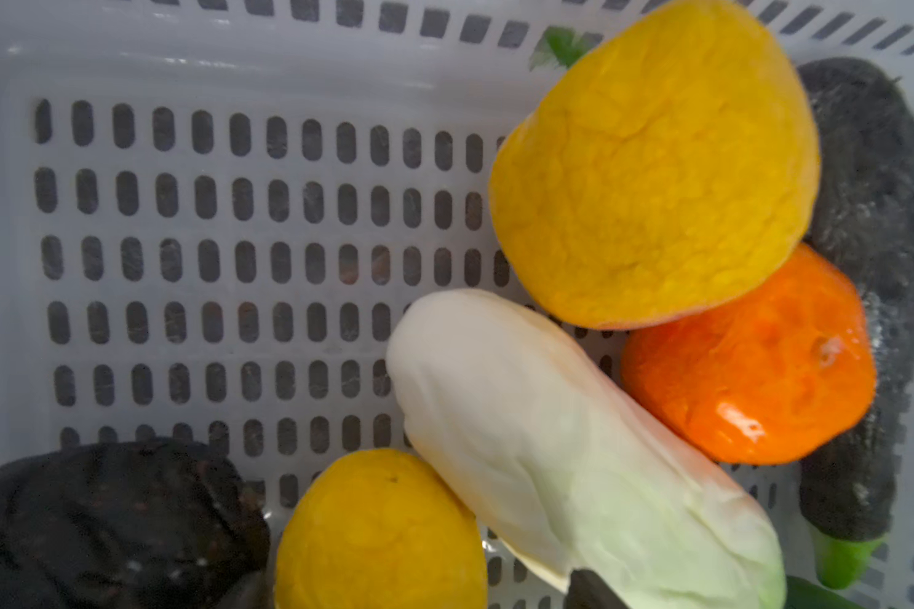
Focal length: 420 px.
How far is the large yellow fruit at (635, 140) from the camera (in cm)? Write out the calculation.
True span ≈ 5.3 cm
Endpoints: (583, 55), (734, 299)
Span in pixels = sqrt((734 - 583)^2 + (299 - 55)^2) = 287 px
Depth = focal length * true span / span in pixels = 420 * 5.3 / 287 = 7.8 cm
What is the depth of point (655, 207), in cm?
7.4
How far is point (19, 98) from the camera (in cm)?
10.2
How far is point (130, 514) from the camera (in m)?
0.08
